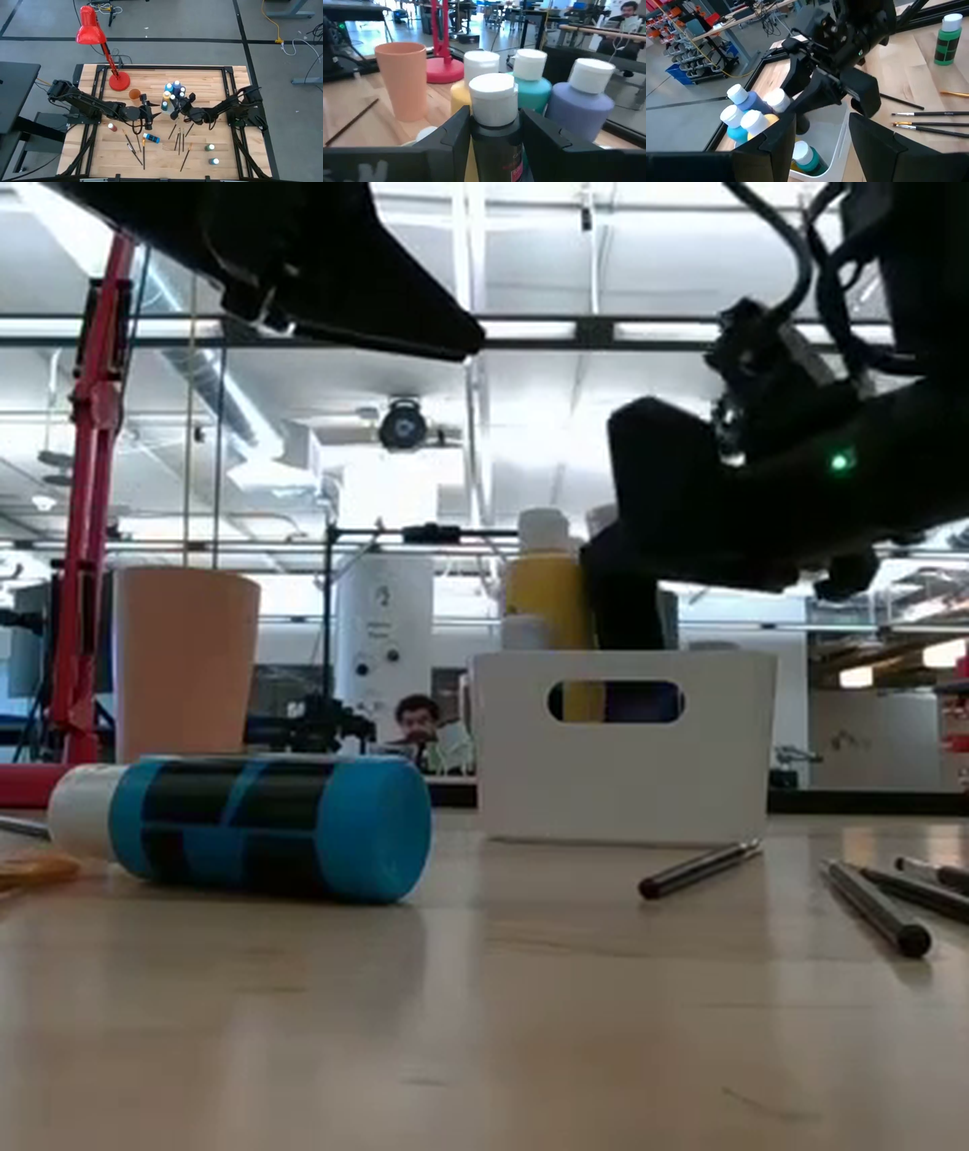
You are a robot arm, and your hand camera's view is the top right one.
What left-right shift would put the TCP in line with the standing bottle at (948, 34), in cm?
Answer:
Right by 25.2 cm.
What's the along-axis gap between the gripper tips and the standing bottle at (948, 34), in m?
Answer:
Approximately 0.229 m.
